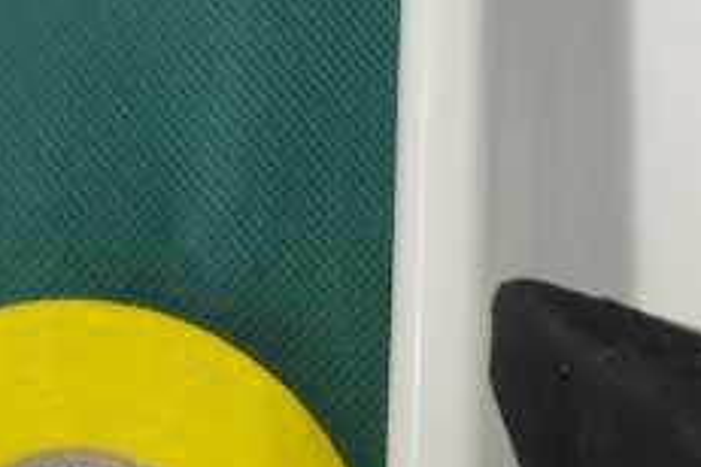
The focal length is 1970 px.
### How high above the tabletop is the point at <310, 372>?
About 0.000 meters

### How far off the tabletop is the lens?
About 0.253 meters

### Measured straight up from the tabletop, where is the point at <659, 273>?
About 0.000 meters

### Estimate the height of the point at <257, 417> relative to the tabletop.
About 0.018 meters

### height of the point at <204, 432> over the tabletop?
About 0.018 meters

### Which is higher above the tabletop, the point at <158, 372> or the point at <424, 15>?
The point at <424, 15>

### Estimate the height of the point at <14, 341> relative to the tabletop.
About 0.019 meters

